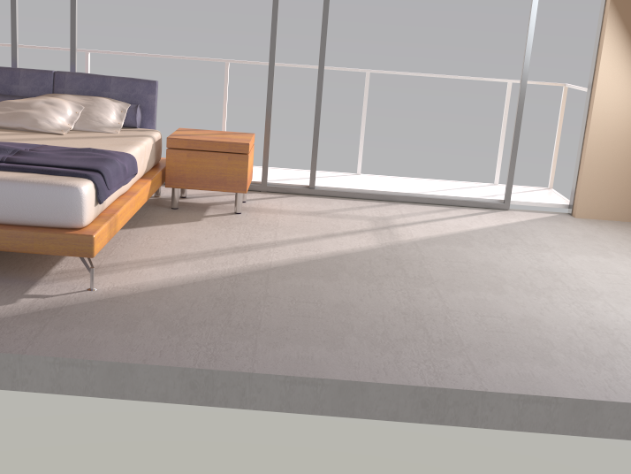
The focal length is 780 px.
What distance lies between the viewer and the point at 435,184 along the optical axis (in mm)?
7453

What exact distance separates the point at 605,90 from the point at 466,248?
2104 mm

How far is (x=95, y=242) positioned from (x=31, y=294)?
0.42m

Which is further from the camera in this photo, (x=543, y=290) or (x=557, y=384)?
(x=543, y=290)

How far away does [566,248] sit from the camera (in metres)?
5.81

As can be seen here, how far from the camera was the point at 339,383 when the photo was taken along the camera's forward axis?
339 centimetres

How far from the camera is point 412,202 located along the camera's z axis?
6.91 meters

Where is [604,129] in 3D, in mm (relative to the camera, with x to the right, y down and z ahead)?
(2424, -902, 6652)

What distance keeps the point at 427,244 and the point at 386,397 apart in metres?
2.36

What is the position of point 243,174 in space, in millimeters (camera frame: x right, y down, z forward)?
(-547, -473, 5917)

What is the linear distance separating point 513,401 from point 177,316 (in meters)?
1.65

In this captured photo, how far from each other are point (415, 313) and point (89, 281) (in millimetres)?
1797

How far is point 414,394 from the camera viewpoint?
134 inches

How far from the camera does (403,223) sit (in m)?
6.18

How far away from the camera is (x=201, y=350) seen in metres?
3.55

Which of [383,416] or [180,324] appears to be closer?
[383,416]

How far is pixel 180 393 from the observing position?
3.40 m

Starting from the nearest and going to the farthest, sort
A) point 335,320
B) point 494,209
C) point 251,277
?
point 335,320
point 251,277
point 494,209

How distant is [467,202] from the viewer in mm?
6919

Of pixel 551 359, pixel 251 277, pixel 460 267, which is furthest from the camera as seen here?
pixel 460 267

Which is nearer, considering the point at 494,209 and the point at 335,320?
the point at 335,320

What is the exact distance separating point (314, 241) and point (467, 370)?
6.82 ft

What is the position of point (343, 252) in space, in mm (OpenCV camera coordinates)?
(185, 103, 5262)
